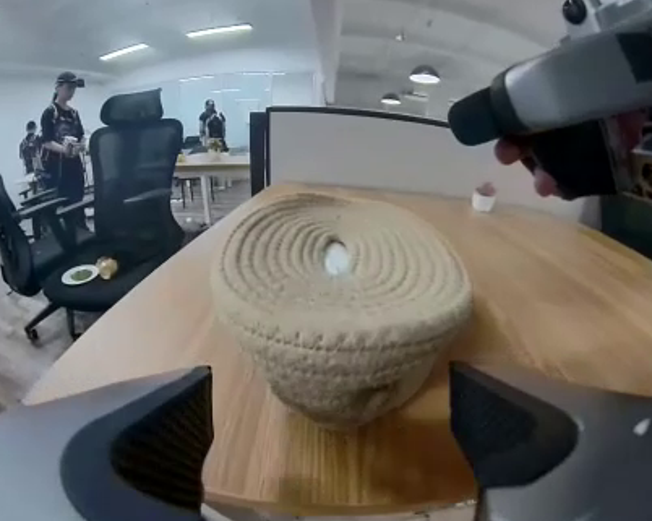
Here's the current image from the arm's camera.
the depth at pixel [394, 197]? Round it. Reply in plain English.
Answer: Along the camera's viewing axis, pixel [394, 197] is 71 centimeters out.
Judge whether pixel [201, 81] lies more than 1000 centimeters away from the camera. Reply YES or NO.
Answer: NO
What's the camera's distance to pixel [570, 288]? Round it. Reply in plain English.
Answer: Pixel [570, 288] has a depth from the camera of 26 centimeters.
